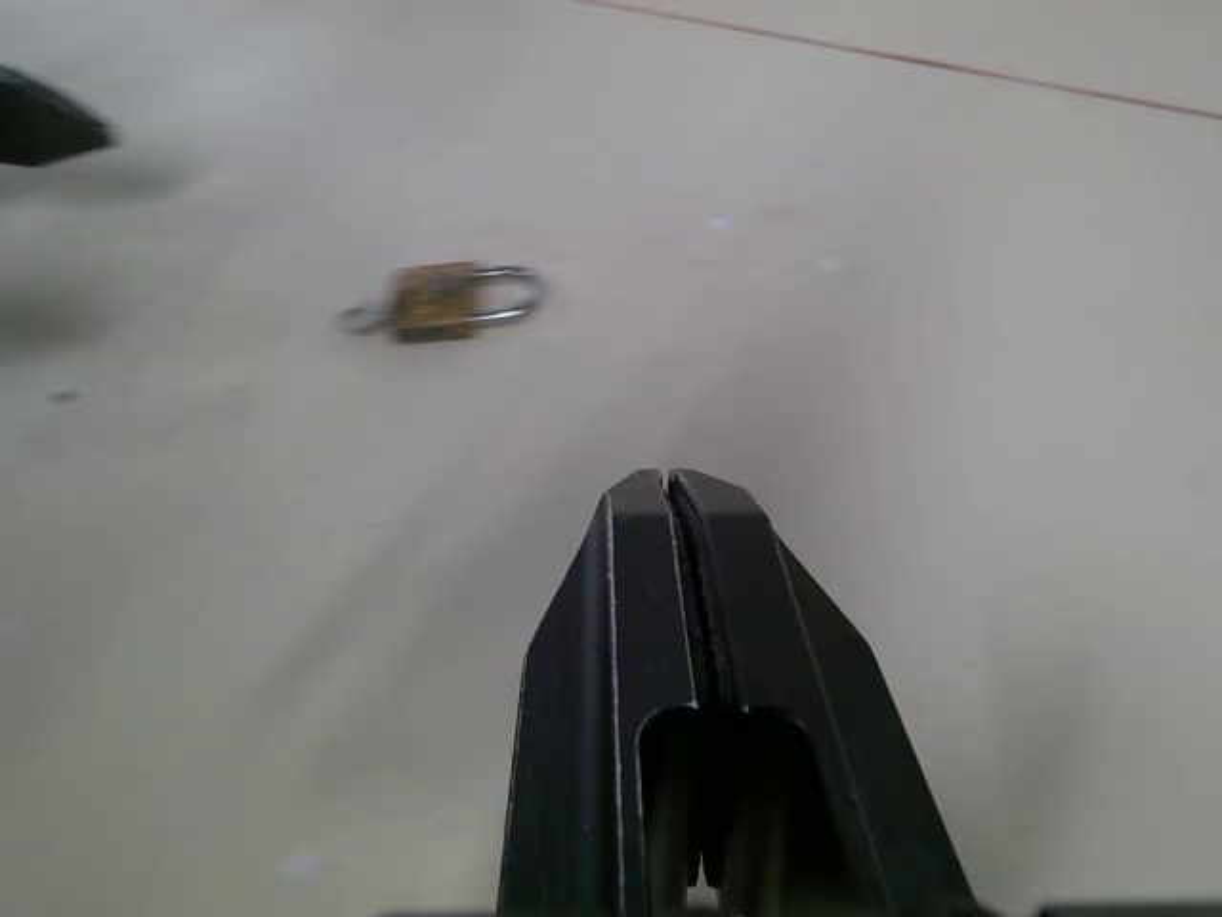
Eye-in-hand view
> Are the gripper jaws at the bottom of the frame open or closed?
closed, tips together
> I'd like the real length of the lock located at (459,300), please. Answer in centimeters.
Approx. 5.6 cm.
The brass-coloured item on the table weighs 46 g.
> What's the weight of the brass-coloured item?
46 g
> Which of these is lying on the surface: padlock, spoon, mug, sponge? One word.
padlock
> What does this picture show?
A wrist-camera view of dark gripper jaws above a pale surface, with a small brass padlock lying on it and another dark pointed tip at the left edge.
